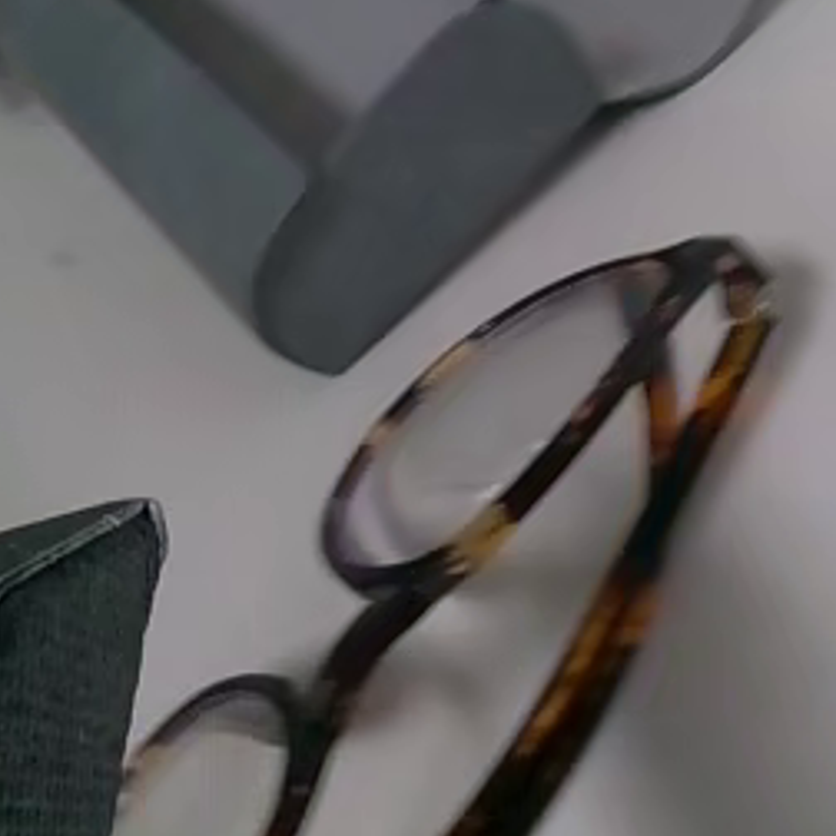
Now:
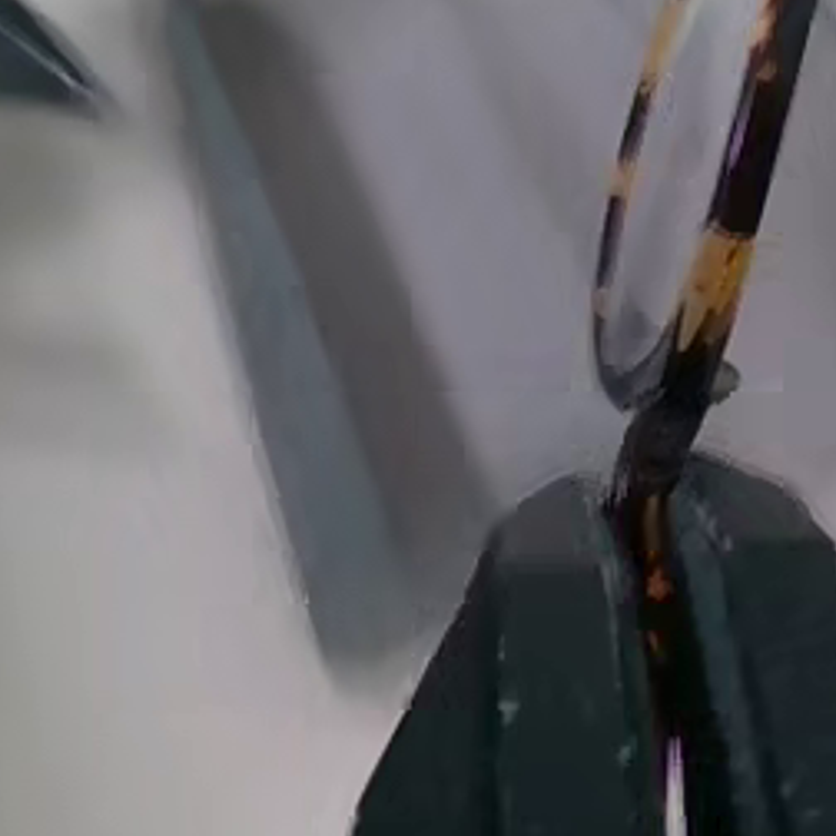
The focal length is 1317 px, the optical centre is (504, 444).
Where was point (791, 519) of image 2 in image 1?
on the gripper
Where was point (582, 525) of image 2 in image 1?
on the gripper
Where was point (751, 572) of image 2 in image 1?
on the gripper
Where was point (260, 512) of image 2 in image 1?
[18, 165]
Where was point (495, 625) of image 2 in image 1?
on the gripper
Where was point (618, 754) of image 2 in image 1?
on the gripper
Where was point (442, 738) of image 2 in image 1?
on the gripper
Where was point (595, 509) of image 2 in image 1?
on the gripper
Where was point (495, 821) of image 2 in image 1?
on the gripper
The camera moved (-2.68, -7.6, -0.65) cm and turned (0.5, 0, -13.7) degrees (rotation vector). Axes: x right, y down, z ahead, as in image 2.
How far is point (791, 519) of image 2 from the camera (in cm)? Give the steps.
Match in image 1: it moves with the camera, so can't triangulate
Depth by eye: about 8.0 cm
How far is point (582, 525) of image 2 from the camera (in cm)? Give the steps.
Match in image 1: it moves with the camera, so can't triangulate
Depth by eye: about 8.5 cm
